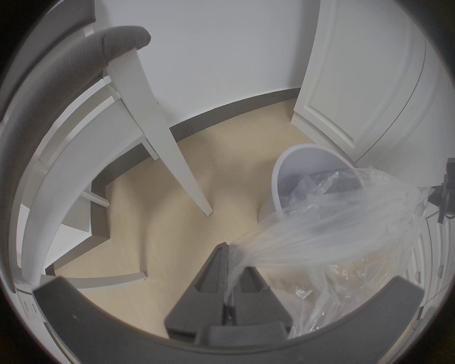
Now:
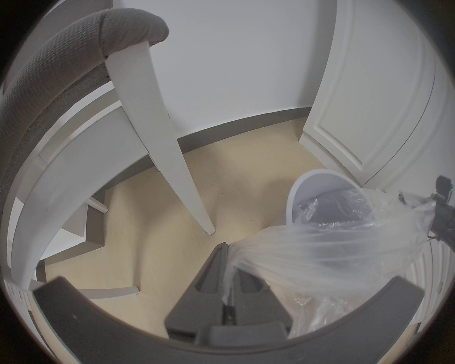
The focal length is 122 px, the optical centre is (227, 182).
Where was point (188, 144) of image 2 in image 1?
[181, 131]
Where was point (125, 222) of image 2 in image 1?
[128, 213]
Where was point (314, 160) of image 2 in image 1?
[306, 139]
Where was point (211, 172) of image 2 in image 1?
[205, 156]
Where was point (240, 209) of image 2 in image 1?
[235, 189]
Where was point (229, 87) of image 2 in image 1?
[217, 73]
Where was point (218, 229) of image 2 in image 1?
[216, 209]
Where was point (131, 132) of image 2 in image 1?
[131, 116]
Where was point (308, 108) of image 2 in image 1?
[298, 89]
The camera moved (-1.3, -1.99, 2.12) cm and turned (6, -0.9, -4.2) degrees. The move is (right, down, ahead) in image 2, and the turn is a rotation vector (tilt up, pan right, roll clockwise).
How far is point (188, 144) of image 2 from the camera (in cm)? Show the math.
Same point in image 1: (181, 131)
Lens distortion: small
Without the rotation = (181, 131) rotated by (-6, 0.9, 4.2) degrees = (188, 143)
Parallax in y = 143 - 144 = -1 px, too small to triangulate
Depth ≈ 55.3 cm
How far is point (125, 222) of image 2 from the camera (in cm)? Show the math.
Same point in image 1: (128, 213)
Lens distortion: too large to triangulate
Depth ≈ 38.6 cm
